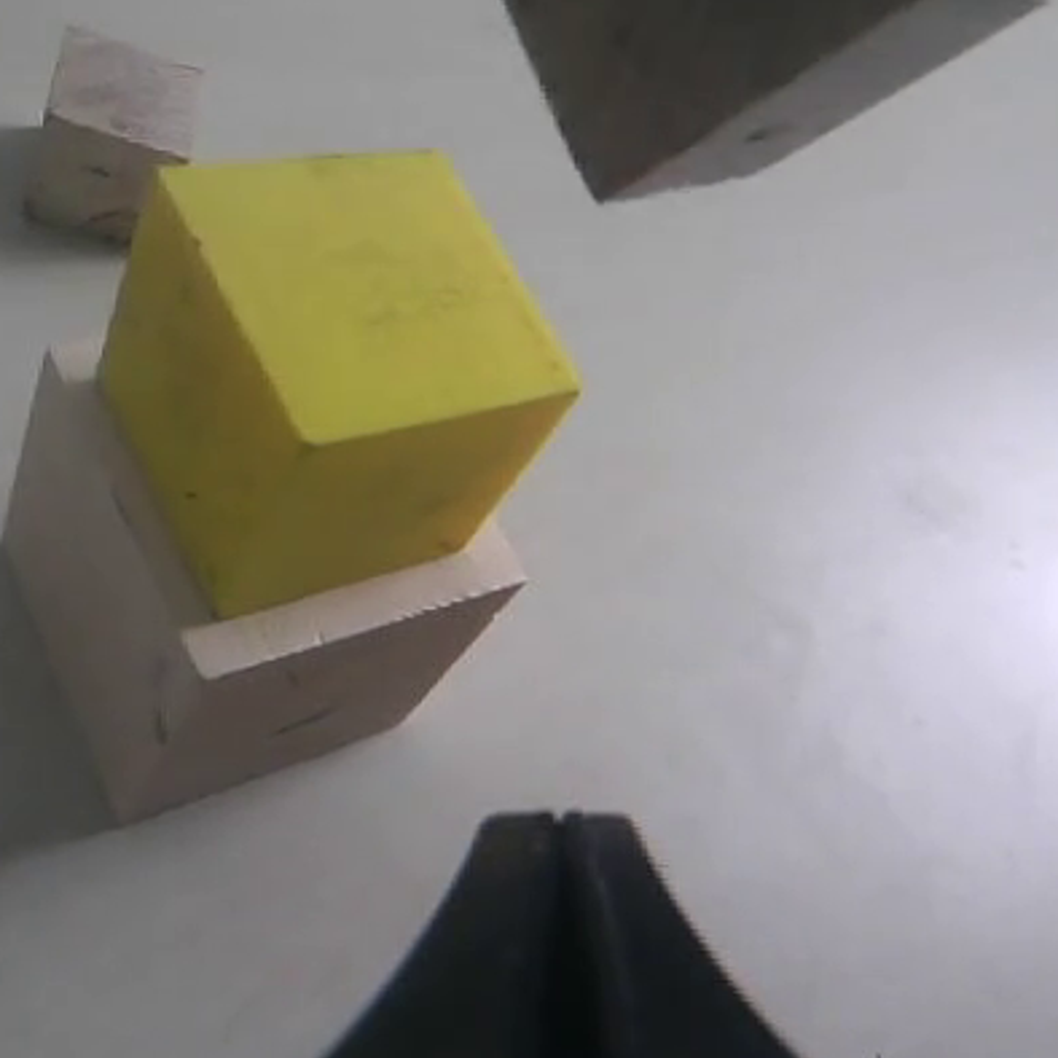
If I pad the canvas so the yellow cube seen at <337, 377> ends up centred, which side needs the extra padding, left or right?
left
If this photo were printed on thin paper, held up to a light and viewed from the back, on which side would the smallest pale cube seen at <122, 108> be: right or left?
right
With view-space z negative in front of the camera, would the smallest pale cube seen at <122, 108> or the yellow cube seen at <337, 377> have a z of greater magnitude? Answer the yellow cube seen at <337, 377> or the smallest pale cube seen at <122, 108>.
the smallest pale cube
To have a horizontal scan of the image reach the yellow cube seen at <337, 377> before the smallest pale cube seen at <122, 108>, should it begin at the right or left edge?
right
